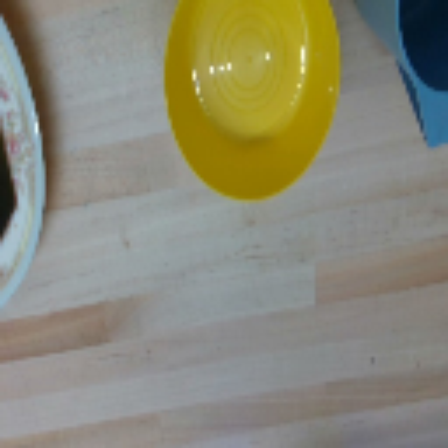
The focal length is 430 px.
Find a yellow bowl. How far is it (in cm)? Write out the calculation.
Location: (253, 85)
Edge pixels: (169, 99), (334, 99)
Span in pixels = 334 - 169 = 165 px
Physical span ≈ 11.7 cm
Distance = focal length · physical span / span in pixels = 430 · 11.7 / 165 = 30.5 cm
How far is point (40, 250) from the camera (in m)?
0.374
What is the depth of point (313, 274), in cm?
38.5
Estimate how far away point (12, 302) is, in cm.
39.0
